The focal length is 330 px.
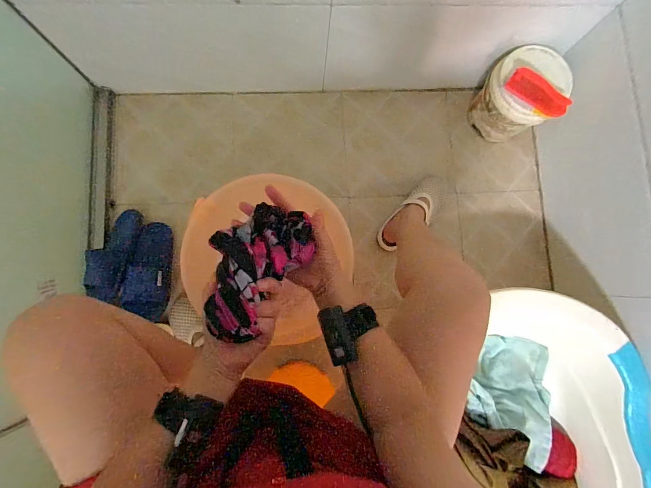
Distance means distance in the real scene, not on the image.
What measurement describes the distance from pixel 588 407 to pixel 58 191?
126.0 cm

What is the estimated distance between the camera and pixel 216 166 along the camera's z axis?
0.90m

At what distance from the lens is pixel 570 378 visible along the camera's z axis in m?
0.75

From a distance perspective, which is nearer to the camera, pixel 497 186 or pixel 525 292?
pixel 525 292

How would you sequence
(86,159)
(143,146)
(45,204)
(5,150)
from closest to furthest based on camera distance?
(5,150) → (45,204) → (86,159) → (143,146)

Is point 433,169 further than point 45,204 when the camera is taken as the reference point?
Yes

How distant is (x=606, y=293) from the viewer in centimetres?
75.3

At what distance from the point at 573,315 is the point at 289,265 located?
2.158ft

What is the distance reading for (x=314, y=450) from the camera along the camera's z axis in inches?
16.44

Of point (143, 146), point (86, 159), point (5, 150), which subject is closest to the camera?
point (5, 150)

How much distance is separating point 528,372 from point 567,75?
707 millimetres

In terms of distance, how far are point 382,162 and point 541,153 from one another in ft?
1.44

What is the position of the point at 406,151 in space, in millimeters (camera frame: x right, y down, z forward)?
(226, -258, 928)

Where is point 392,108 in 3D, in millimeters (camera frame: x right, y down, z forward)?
(186, -378, 925)

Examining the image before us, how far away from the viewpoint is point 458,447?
0.71 m

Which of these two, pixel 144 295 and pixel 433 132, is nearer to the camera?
pixel 144 295

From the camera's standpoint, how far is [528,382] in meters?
0.83

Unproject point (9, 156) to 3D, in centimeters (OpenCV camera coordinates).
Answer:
(-61.2, -17.1, 64.4)

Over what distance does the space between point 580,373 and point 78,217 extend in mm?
1197

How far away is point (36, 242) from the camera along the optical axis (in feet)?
2.32

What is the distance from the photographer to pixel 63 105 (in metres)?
0.72

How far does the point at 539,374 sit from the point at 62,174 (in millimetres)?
1226

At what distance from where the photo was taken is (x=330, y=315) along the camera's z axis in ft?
1.39
